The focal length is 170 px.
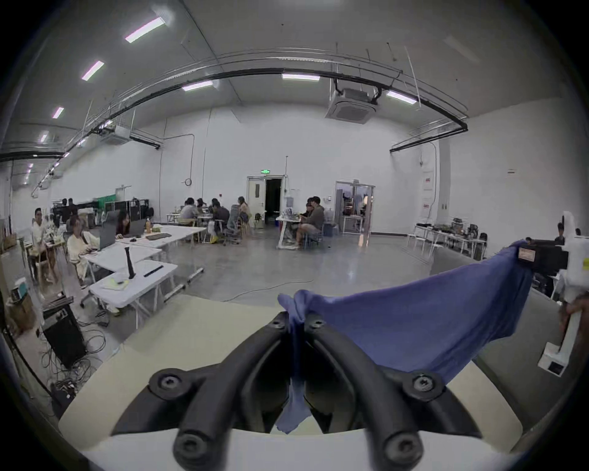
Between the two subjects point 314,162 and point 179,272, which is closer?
point 179,272

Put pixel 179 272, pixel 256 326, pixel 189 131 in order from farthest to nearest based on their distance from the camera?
1. pixel 189 131
2. pixel 179 272
3. pixel 256 326

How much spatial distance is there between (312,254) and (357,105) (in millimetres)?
3481

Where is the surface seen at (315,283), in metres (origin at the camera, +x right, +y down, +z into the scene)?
(0.318, 0.747, 2.665)

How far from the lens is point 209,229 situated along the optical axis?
4.265m

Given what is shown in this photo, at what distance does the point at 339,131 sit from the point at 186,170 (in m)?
6.610

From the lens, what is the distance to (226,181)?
6.481 metres

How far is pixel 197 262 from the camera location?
3.037m

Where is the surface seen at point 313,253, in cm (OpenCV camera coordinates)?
(45.0, 42.8, 423.1)

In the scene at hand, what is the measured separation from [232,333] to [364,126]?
807.6cm

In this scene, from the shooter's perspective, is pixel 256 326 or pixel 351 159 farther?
pixel 351 159

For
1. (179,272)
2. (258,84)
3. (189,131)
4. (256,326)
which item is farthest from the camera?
(189,131)

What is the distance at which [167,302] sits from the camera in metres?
1.024

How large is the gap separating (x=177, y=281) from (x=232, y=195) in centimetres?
508.7

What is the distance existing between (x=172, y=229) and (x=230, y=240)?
7.629 ft

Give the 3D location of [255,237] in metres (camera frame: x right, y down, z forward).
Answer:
(-1.248, 0.060, 5.427)

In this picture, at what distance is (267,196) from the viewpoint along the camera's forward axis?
270.23 inches

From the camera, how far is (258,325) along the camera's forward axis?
3.197 ft

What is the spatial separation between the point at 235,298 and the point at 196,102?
7665mm

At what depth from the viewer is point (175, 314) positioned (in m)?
0.923

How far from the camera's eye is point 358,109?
2903 millimetres

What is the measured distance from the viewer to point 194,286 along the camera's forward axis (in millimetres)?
2170

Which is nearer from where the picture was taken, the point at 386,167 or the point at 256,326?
the point at 256,326
